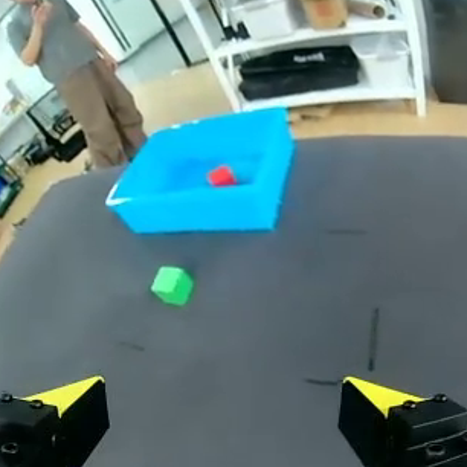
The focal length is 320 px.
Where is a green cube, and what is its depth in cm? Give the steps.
Position in the image: (171, 286)
Endpoints: (155, 276), (189, 293)
Size in the image = sqrt((189 - 155)**2 + (293 - 276)**2) = 38 px
Physical size ~ 4.3 cm
Depth = focal length * physical size / size in the image = 320 * 4.3 / 38 = 36.2 cm
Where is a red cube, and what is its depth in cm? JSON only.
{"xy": [219, 176], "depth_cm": 41.4}
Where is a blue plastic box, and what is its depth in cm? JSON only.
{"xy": [193, 209], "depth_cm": 37.5}
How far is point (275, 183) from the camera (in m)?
0.369
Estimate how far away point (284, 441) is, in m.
0.239
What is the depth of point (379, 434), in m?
0.079
